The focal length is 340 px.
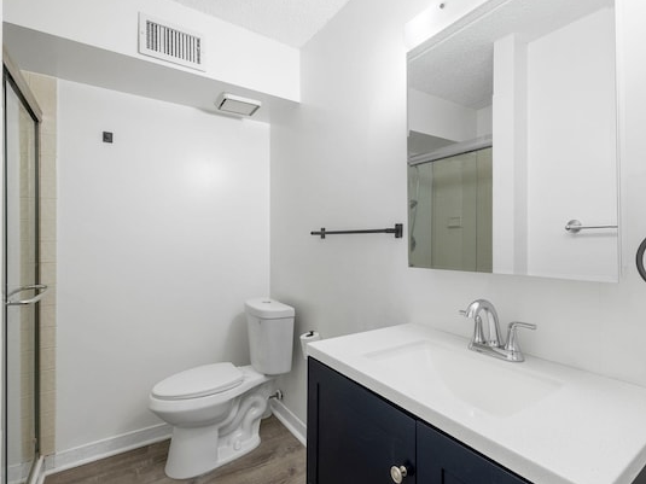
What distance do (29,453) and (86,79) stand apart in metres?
1.80

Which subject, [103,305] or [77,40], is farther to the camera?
[103,305]

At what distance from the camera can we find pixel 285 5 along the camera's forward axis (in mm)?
1735

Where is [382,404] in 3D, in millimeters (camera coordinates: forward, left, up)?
(795, -141, -382)

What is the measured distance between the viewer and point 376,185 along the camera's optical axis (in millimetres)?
1534

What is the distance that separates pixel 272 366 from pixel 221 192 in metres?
1.14

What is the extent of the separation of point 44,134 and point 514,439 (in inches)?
91.5

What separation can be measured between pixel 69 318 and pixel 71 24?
4.59 ft

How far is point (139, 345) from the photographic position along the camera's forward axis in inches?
81.6

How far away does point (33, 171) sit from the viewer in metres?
1.71

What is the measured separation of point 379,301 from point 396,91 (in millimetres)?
900

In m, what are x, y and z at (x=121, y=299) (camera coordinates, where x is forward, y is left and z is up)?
(2.02, 1.13, -0.33)

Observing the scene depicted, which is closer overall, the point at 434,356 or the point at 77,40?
the point at 434,356

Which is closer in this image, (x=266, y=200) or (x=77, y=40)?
(x=77, y=40)

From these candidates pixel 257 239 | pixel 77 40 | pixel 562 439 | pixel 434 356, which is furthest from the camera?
pixel 257 239

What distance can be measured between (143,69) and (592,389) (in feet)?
7.13

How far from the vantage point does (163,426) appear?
2108 mm

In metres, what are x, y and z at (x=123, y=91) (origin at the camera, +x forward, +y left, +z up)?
(2.02, 1.11, 0.85)

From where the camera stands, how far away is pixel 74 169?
6.29 ft

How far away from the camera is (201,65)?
181 cm

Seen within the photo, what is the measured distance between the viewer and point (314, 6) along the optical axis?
5.72 ft

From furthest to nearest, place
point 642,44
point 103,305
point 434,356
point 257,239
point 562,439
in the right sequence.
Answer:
point 257,239 → point 103,305 → point 434,356 → point 642,44 → point 562,439

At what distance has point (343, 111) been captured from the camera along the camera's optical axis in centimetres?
174
